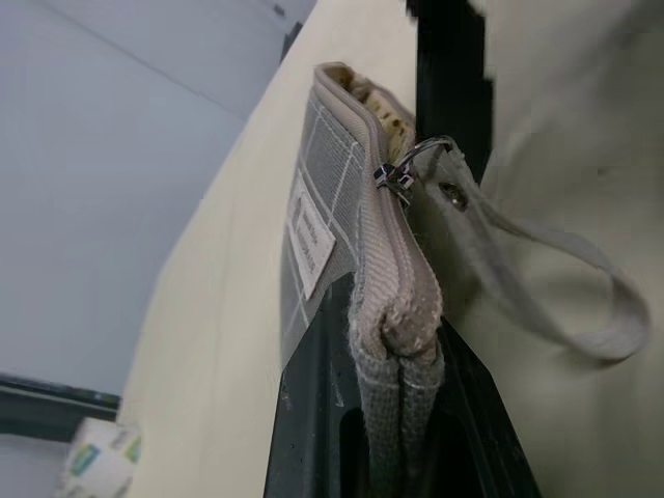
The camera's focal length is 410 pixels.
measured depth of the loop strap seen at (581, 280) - 10.4 cm
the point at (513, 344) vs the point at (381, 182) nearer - the point at (381, 182)
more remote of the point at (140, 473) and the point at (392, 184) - the point at (140, 473)
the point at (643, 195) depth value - 10.1 cm
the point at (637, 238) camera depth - 9.8 cm
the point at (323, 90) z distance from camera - 15.1 cm
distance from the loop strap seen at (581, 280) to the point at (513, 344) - 2.4 cm
